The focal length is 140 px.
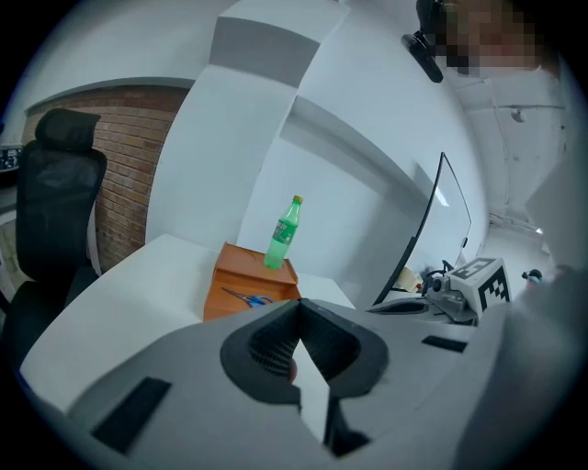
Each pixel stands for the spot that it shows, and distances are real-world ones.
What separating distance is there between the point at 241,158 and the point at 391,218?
40.47 inches

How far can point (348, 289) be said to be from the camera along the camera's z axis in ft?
3.310

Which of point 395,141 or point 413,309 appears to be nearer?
point 413,309

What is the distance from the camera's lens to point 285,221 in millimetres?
394

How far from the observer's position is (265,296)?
0.366m

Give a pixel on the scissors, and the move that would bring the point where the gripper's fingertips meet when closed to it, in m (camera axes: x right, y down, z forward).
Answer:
(248, 299), offset (-0.133, 0.123, 0.224)

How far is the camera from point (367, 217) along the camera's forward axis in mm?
845

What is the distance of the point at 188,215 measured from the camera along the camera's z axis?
0.447m

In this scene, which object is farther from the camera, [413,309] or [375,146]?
[375,146]

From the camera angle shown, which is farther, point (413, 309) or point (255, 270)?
point (255, 270)

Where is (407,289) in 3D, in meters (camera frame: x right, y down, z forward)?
(0.595, 0.303, 0.592)

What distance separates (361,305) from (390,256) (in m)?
0.516

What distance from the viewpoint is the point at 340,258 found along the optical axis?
2.918ft

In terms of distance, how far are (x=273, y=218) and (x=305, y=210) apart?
0.177m

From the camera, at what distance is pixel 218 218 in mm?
475

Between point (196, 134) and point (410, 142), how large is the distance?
1.080 metres

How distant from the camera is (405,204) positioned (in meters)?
0.900

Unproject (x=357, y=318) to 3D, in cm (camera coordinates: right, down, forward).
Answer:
(3.7, 5.1, 7.0)
